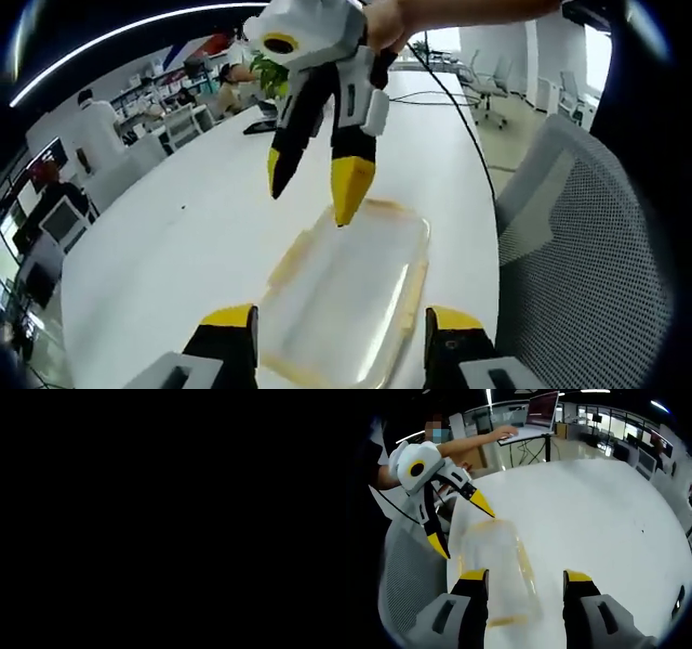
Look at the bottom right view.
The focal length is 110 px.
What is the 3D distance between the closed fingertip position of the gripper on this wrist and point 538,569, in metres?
0.098

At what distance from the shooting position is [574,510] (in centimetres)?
29.9

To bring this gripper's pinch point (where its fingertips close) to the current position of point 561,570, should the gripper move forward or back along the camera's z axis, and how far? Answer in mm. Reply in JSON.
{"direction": "forward", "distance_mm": 78}

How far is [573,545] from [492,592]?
199mm

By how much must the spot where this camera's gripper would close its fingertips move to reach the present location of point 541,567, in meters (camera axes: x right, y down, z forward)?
(0.025, 0.039, 0.089)

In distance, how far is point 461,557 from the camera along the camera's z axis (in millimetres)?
246

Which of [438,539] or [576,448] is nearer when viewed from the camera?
[438,539]

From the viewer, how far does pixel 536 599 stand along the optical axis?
0.176 m

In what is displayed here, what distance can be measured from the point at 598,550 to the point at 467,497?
0.937 feet

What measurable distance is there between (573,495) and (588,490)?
0.237 ft

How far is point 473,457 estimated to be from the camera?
155.9cm

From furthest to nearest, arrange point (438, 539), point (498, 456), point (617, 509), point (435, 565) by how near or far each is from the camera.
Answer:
1. point (498, 456)
2. point (617, 509)
3. point (435, 565)
4. point (438, 539)

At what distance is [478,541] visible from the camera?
269mm

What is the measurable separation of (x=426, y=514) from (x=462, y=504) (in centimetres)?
25.5

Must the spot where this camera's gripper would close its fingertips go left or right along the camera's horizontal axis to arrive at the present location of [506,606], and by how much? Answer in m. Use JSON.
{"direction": "left", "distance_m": 0.043}

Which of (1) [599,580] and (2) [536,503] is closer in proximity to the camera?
(1) [599,580]

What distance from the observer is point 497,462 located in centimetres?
184.6

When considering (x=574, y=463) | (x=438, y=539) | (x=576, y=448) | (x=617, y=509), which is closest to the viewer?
(x=438, y=539)

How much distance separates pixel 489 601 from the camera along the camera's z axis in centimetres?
18.0

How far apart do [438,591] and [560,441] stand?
15.095 ft

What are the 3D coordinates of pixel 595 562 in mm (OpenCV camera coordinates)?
(158, 91, 203)

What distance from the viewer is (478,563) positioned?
23.3cm

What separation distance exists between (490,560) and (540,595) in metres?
0.128

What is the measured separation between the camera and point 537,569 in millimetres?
214

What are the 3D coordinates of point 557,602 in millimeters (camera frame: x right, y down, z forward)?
(63, 152, 167)

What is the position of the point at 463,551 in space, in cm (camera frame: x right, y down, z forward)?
(-15.5, 7.7, 25.6)

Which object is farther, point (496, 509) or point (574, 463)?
point (574, 463)
